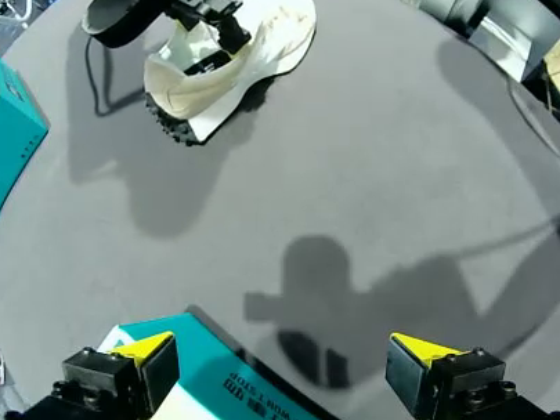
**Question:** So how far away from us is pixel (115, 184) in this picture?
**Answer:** Roughly 0.346 metres from the viewpoint.

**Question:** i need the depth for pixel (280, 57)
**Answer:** I'd estimate 0.344 metres.

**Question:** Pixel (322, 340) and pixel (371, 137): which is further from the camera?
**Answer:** I'd go with pixel (371, 137).

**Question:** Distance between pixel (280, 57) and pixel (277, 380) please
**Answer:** I'd say 0.386 metres.

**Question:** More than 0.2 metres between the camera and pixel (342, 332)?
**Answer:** Yes

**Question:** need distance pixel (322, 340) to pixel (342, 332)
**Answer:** Just about 0.022 metres.

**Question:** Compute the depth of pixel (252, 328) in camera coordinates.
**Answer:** Pixel (252, 328) sits about 0.292 metres away.

